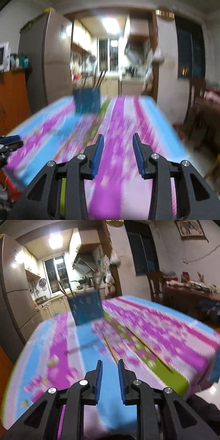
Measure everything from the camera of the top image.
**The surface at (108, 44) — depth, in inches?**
Maybe 129.7 inches.

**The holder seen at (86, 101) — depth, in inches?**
Maybe 20.0 inches.

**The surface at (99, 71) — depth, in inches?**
Maybe 144.6 inches.

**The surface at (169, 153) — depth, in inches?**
Maybe 10.0 inches.

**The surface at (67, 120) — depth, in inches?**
Maybe 19.3 inches.

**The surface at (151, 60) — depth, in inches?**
Maybe 56.2 inches.

